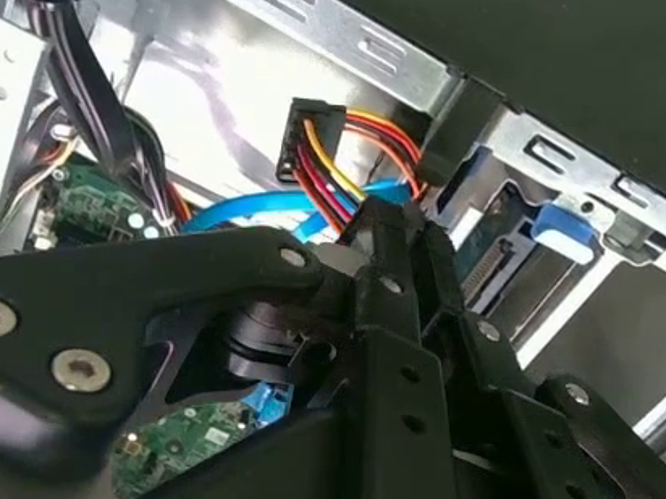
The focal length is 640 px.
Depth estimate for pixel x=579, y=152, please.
5.9 inches.
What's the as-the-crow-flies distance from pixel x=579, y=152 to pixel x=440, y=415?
3.6 inches.
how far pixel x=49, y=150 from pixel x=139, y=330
9.8 inches.
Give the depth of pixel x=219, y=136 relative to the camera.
13.1 inches.
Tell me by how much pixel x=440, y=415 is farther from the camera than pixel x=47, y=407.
0.8 inches.
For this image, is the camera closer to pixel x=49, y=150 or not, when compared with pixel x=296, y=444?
Nope.
